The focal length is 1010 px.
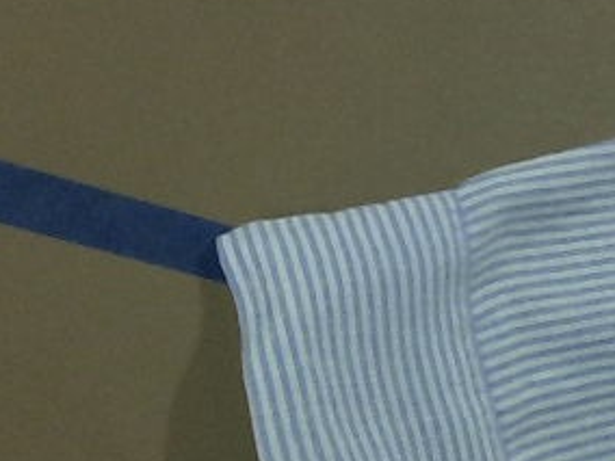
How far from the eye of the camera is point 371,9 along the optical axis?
0.185m

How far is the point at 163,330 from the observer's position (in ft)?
0.560

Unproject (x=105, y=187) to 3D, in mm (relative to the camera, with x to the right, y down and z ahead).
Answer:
(-33, -7, 172)

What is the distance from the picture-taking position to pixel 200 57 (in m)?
0.178

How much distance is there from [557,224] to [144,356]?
0.256ft

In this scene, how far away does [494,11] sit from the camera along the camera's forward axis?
19.0 cm

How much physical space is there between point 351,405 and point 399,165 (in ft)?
0.148

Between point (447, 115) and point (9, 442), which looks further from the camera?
point (447, 115)

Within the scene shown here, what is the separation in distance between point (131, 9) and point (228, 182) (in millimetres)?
33

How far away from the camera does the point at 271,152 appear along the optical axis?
0.178 meters

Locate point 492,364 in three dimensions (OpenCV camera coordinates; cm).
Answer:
(3.3, 2.4, 17.6)

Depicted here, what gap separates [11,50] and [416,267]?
0.249 ft

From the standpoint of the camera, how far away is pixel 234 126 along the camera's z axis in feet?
0.582

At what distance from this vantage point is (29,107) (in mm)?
171

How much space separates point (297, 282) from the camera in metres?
0.168

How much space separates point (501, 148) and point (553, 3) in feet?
0.102

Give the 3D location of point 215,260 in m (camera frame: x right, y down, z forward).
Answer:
(-0.015, 0.005, 0.174)

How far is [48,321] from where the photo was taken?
167 millimetres

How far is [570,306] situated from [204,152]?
7.2 centimetres
